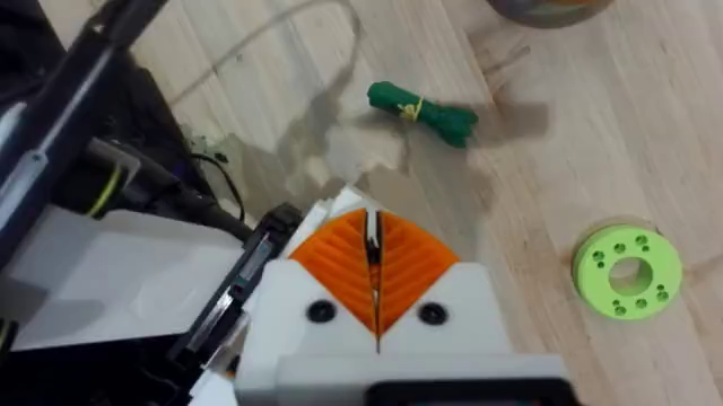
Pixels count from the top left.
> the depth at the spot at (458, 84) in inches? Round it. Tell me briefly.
The depth is 15 inches.
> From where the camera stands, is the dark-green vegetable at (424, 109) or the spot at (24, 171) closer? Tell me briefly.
The spot at (24, 171) is closest.
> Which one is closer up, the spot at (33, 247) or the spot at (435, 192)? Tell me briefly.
The spot at (33, 247), I think.
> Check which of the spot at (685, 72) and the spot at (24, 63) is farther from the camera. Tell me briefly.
The spot at (24, 63) is the farther one.
